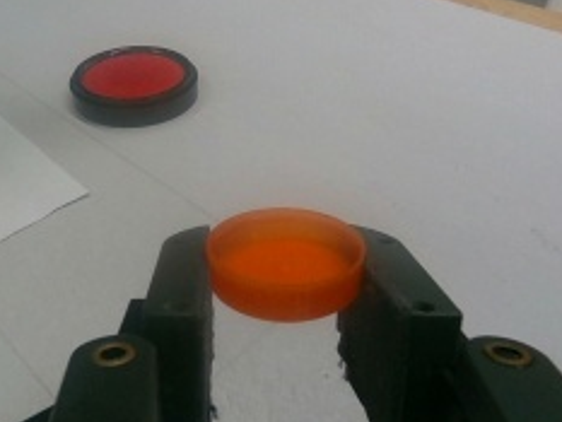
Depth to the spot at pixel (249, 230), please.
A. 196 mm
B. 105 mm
B
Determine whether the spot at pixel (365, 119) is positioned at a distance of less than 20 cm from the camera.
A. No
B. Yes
A
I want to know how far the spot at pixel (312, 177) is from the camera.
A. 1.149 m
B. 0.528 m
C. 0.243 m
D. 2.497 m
C
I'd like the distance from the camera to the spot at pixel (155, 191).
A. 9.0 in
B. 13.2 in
A
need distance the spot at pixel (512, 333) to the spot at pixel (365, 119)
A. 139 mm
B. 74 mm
A
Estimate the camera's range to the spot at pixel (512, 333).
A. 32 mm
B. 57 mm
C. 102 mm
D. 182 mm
D
